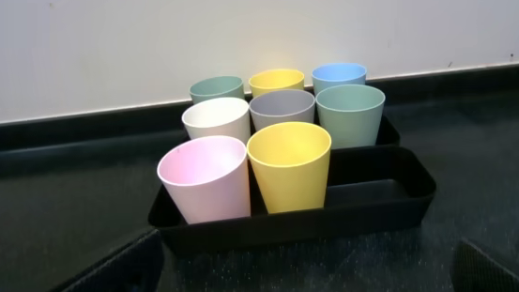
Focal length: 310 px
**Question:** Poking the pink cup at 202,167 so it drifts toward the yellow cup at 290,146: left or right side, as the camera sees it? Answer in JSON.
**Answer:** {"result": "left"}

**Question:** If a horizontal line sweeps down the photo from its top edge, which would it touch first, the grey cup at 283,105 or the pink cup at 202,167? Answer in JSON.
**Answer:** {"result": "the grey cup"}

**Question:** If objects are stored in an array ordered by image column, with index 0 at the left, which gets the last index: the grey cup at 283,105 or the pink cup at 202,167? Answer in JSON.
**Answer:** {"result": "the grey cup"}

